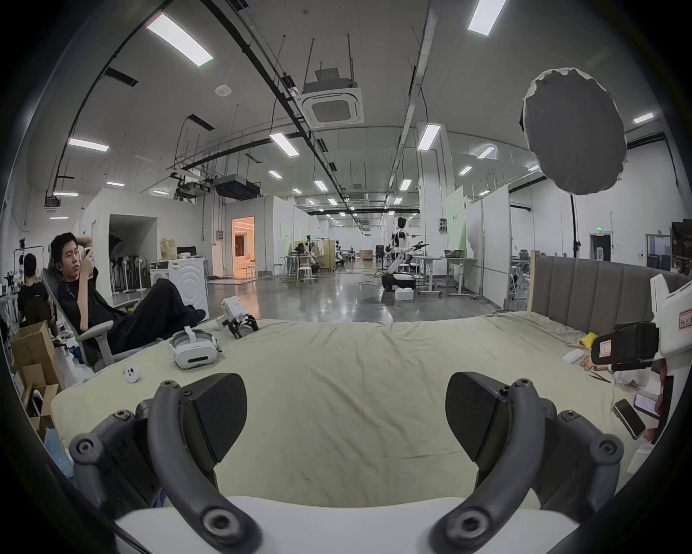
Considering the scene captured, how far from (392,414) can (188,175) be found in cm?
751.2

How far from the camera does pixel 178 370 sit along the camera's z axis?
1.606 feet

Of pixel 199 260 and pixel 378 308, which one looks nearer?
pixel 199 260

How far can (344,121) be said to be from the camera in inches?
119.12

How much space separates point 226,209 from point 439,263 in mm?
7703

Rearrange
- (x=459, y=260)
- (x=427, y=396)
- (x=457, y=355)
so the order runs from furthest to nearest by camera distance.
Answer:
(x=459, y=260)
(x=457, y=355)
(x=427, y=396)

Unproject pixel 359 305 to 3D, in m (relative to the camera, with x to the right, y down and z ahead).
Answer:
(0.224, 0.464, 3.371)

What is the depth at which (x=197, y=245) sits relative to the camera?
6.214 meters

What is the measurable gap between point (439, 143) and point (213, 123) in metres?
7.123

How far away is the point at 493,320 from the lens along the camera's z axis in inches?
35.96

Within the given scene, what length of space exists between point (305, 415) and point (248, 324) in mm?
713

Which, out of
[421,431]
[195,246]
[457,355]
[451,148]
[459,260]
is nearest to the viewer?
[421,431]

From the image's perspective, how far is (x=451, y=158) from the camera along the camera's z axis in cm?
517.3

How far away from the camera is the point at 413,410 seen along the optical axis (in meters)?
0.399

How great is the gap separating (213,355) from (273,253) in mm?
6659

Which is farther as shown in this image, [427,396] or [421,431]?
[427,396]

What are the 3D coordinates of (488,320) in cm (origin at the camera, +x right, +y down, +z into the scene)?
(77.5, 23.3, 92.7)

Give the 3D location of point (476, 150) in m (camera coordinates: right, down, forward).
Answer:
(4.515, -4.412, 5.241)

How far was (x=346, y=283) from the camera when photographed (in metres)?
5.362

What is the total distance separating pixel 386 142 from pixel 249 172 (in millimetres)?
4926

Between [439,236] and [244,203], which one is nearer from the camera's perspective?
[439,236]

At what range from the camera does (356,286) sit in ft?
16.424

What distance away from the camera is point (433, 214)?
217.59 inches
